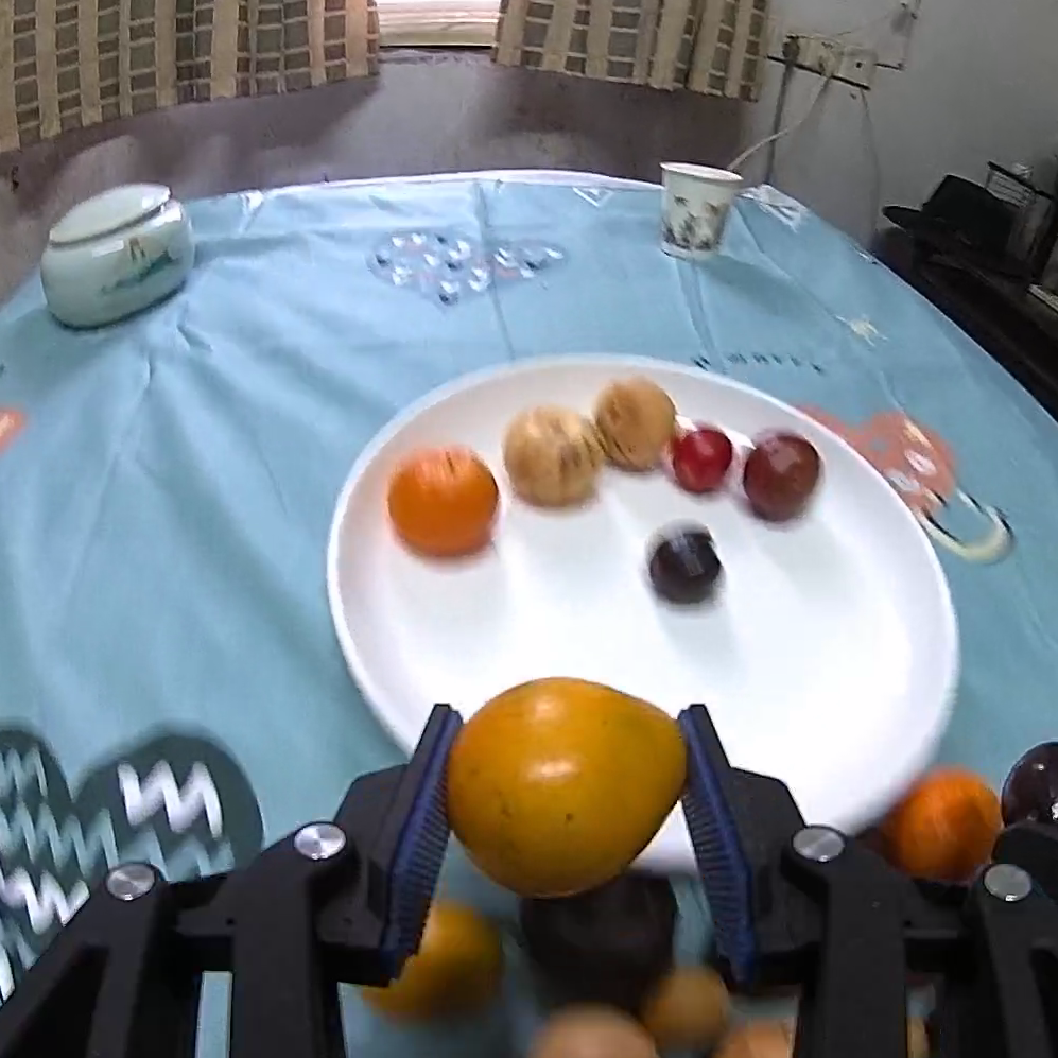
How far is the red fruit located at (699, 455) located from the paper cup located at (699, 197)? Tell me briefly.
Around 339 mm, point to point.
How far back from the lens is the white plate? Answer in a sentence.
I'd say 256 mm.
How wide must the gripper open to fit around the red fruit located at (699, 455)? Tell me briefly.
Something like 31 mm.
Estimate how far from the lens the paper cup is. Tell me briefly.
Depth: 503 mm.
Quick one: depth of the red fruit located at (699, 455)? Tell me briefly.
About 299 mm from the camera.
